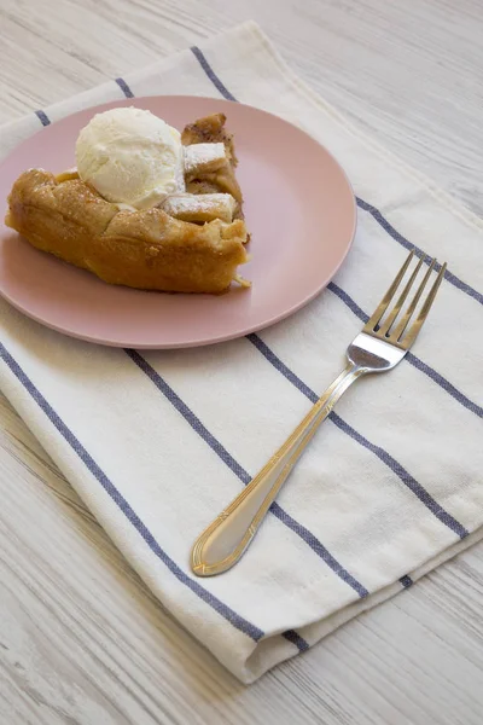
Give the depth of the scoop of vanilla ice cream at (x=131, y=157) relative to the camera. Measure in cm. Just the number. 60.8
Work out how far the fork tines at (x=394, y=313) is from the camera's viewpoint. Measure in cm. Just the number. 59.6
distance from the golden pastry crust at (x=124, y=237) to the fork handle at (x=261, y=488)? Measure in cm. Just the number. 13.6
